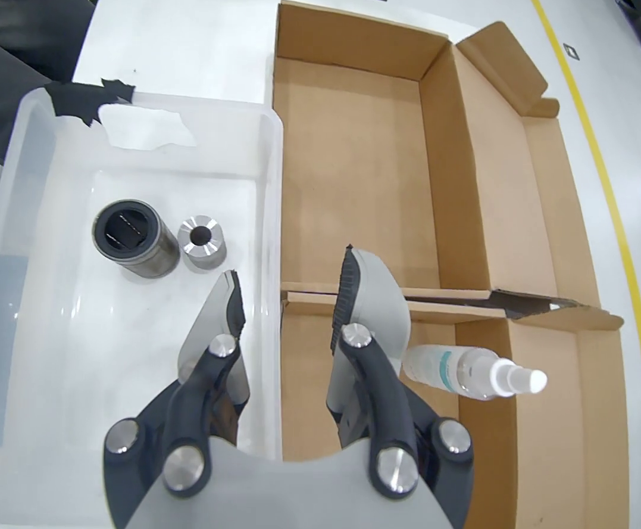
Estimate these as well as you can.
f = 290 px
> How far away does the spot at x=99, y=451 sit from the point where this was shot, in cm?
22.6 centimeters.
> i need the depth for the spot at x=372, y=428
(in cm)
6.6 centimeters.
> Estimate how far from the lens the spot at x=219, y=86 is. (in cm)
33.6 centimeters.
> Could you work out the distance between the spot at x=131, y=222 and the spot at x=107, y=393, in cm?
15.6 centimeters.
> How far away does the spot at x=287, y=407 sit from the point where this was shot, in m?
0.266 meters.
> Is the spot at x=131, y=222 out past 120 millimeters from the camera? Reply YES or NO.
YES.
